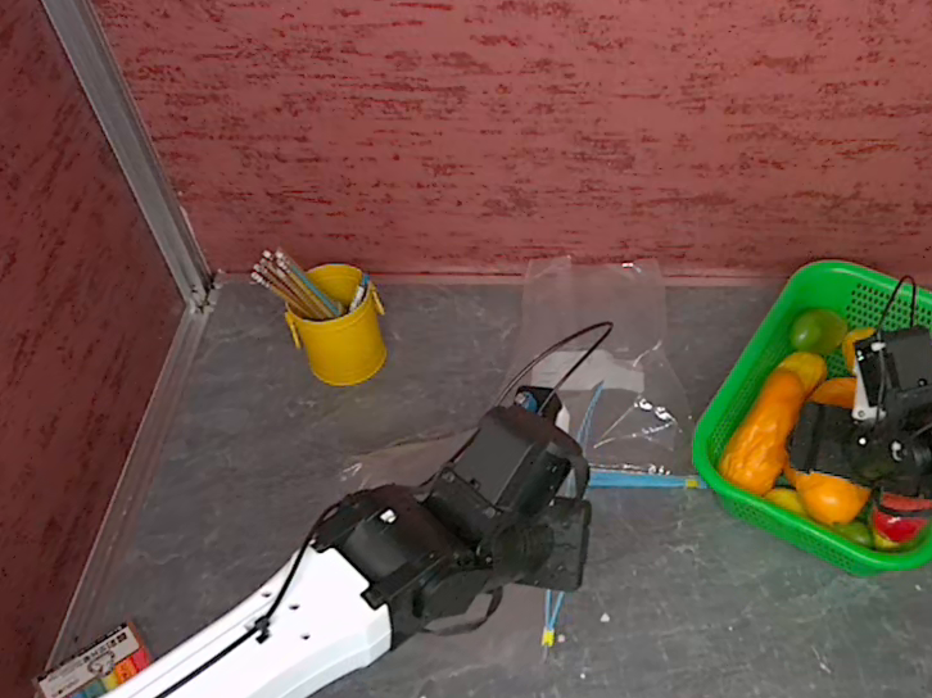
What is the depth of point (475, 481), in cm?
57.7
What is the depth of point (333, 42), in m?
0.995
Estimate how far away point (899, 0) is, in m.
0.953
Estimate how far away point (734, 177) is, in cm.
112.4
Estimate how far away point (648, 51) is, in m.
0.997
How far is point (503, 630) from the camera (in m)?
0.929
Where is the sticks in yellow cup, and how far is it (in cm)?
(272, 268), 99.8 cm
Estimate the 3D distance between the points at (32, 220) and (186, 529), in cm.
35.1
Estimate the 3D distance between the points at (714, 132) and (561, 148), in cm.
18.0
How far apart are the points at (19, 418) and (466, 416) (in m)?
0.448
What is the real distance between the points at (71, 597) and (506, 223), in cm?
64.9
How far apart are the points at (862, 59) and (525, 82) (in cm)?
36.6
